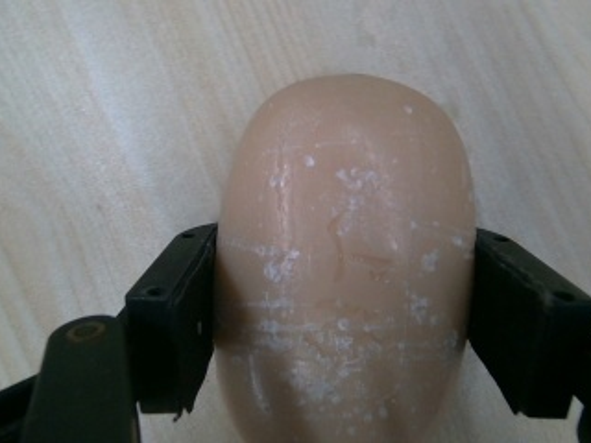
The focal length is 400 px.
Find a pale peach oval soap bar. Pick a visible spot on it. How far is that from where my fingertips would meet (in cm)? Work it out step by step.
Where the fingertips would meet: at (330, 244), depth ~ 11.2 cm
Pale peach oval soap bar: at (346, 235), depth ~ 6.9 cm
Forward = object depth - fingertip depth = 6.9 - 11.2 = -4.3 cm
Right of the fingertips ~ -0.1 cm
Down from the fingertips ~ -0.4 cm
Total distance = sqrt(forward**2 + right**2 + down**2) = sqrt((-4.3)**2 + (-0.1)**2 + (-0.4)**2) = 4.3 cm
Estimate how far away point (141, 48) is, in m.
0.10
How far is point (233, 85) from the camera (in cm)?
10.5
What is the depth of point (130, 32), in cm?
10.4
